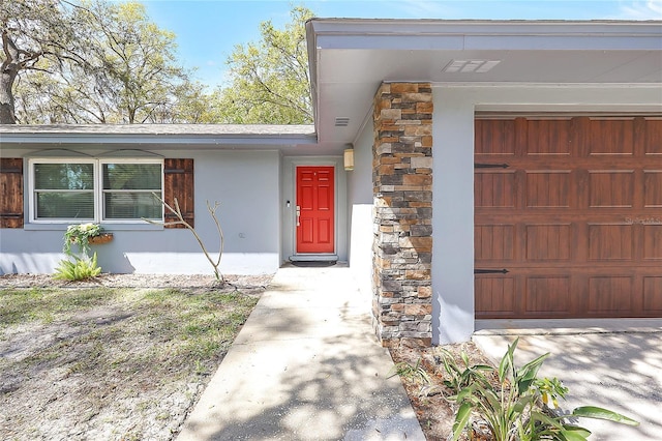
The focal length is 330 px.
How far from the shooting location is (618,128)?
10.4ft

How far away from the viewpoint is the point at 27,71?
42.7 feet

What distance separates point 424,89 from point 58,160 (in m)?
6.35

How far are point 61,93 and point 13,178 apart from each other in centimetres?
1081

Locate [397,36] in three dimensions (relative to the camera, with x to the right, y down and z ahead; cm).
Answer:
(43, -118, 212)

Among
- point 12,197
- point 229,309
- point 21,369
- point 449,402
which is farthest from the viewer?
point 12,197

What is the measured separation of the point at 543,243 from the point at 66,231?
23.4ft

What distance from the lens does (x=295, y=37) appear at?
49.3ft

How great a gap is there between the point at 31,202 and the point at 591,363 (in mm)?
8052

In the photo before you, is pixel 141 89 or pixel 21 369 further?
pixel 141 89

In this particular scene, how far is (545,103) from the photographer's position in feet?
9.61

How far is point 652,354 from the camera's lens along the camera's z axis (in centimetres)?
258

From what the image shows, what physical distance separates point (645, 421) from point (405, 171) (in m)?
2.15

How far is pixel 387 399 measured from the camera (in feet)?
7.04

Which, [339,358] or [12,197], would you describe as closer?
[339,358]

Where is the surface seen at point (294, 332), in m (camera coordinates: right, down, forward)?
(-0.36, 1.10, 3.23)

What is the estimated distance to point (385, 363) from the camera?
260cm

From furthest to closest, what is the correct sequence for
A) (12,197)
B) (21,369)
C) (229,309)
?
(12,197)
(229,309)
(21,369)

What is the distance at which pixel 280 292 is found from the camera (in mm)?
4621

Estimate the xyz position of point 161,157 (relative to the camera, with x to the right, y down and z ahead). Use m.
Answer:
(-2.96, -1.10, 5.78)

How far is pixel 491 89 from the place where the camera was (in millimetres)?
2891

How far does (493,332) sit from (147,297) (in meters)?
4.26

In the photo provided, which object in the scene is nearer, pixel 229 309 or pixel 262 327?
pixel 262 327
